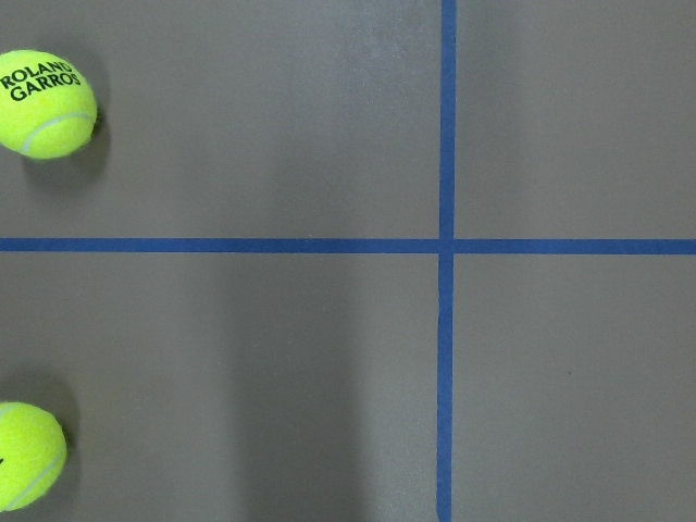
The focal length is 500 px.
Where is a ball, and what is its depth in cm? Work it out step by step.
Pixel: (47, 98)
Endpoints: (48, 53), (48, 158)
Size in pixels = 158 − 53 = 105 px
Real size ≈ 6.5 cm
Depth = focal length × real size / size in pixels = 500 × 6.5 / 105 = 31.0 cm
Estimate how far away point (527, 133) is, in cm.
33.6
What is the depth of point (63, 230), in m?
0.364
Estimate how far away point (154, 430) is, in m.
0.358
